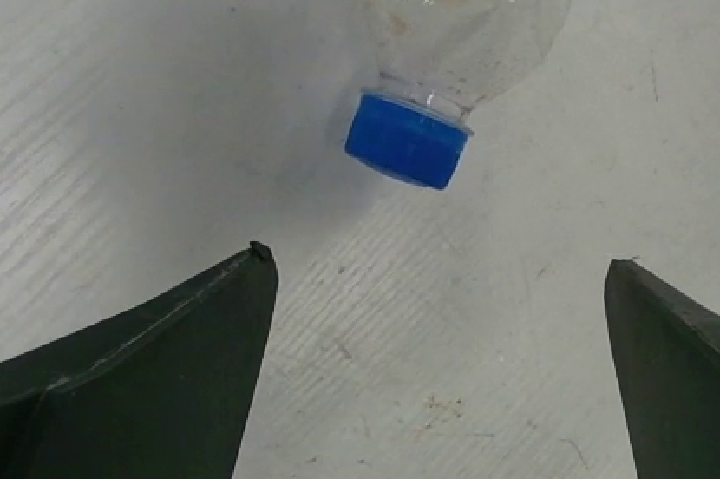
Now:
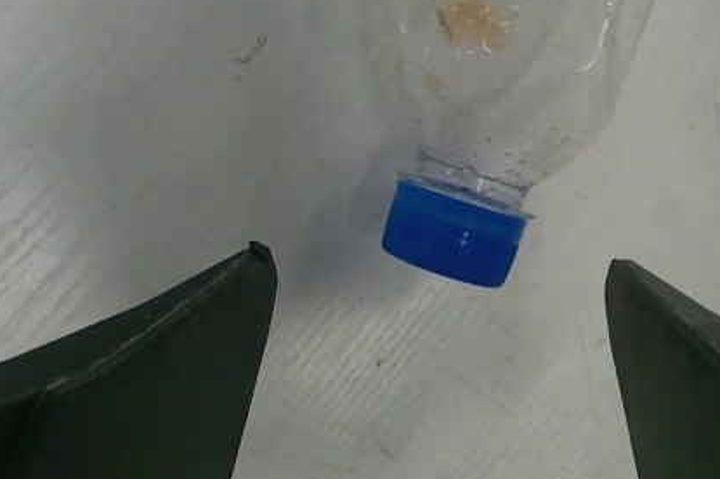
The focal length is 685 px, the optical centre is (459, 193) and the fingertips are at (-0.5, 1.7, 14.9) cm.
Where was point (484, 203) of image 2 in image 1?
[432, 114]
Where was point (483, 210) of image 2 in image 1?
[430, 120]
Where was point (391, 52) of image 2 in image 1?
out of view
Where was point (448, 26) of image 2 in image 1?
out of view
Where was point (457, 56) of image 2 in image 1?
[418, 1]
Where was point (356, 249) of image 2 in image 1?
[326, 164]
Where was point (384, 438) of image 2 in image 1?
[343, 338]
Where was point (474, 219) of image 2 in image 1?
[423, 127]
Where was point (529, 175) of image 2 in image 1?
[473, 99]
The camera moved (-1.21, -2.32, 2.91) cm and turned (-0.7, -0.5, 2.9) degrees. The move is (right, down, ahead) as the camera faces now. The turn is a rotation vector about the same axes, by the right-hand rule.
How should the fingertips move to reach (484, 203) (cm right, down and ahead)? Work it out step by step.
Match in image 1: (432, 114)
Lens distortion: small
With the camera's turn undone = (432, 114) rotated by (0.7, 0.5, -2.9) degrees = (434, 107)
Disparity in y = 107 − 203 = -96 px
Pixels from centre = 107 − 193 = -86 px
Depth = (focal length × move down − pixels from centre × move ahead) / disparity = (685 × (-2.32) − (-86) × 2.91) / (-96) = (-1589.2 − (-250.26)) / (-96) = -1338.94 / (-96) = 13.9 cm
Right of the camera = (x − centre x) × depth / focal length = (484 − 459) × 13.9 / 685 = 0.5 cm
Down from the camera = (y − centre y) × depth / focal length = (203 − 193) × 13.9 / 685 = 0.2 cm
Offset = (right, down, depth) − fingertips = (0.5, 0.2, 13.9) − (-0.5, 1.7, 14.9) = (1.0, -1.5, -1.0) cm
Between the fingers? maybe
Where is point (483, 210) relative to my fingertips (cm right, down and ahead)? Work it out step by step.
Match in image 1: (430, 120)
Lens distortion: small
With the camera's turn undone = (430, 120) rotated by (0.7, 0.5, -2.9) degrees = (432, 113)
Disparity in y = 113 − 210 = -97 px
Pixels from centre = 113 − 193 = -80 px
Depth = (focal length × move down − pixels from centre × move ahead) / disparity = (685 × (-2.32) − (-80) × 2.91) / (-97) = (-1589.2 − (-232.8)) / (-97) = -1356.4 / (-97) = 14.0 cm
Right of the camera = (x − centre x) × depth / focal length = (483 − 459) × 14.0 / 685 = 0.5 cm
Down from the camera = (y − centre y) × depth / focal length = (210 − 193) × 14.0 / 685 = 0.3 cm
Offset = (right, down, depth) − fingertips = (0.5, 0.3, 14.0) − (-0.5, 1.7, 14.9) = (1.0, -1.4, -0.9) cm
Between the fingers? maybe
